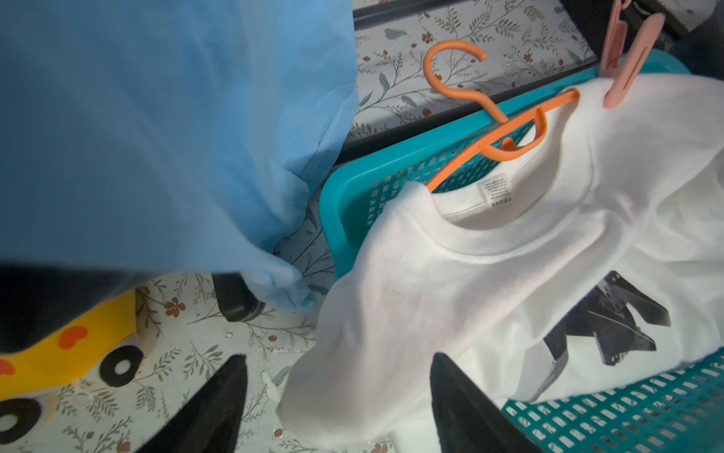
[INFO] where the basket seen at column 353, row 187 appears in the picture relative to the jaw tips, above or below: above
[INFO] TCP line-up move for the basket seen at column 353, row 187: 0.3 inches right, then 1.0 inches up
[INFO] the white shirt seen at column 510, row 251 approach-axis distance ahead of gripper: 3.3 inches
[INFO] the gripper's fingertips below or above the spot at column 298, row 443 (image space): above
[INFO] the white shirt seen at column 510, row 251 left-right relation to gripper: right
